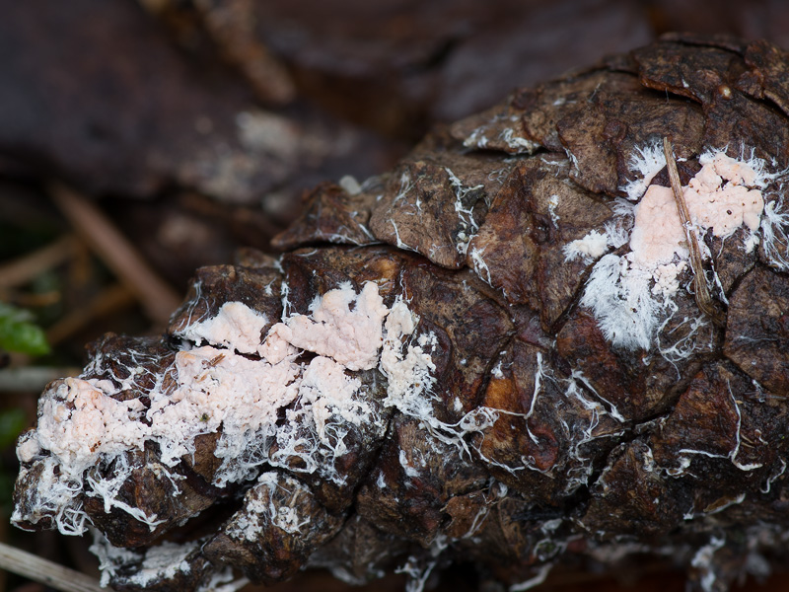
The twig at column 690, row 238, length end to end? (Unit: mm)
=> about 11 mm
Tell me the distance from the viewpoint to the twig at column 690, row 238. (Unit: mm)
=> about 55 mm
